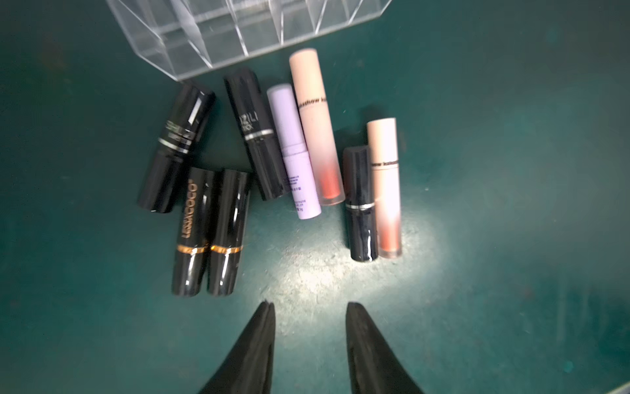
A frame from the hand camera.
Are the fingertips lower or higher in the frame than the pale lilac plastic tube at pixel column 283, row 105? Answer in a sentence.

The fingertips are lower in the frame.

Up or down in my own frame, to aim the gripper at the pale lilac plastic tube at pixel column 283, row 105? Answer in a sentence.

In gripper coordinates, the vertical direction toward the pale lilac plastic tube at pixel column 283, row 105 is up.

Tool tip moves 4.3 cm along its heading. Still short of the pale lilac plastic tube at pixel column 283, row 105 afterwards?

yes

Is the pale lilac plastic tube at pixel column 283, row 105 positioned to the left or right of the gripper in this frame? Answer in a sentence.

Relative to the end effector, the pale lilac plastic tube at pixel column 283, row 105 falls on the left.

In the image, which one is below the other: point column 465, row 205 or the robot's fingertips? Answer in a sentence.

In the image, the robot's fingertips are below point column 465, row 205.

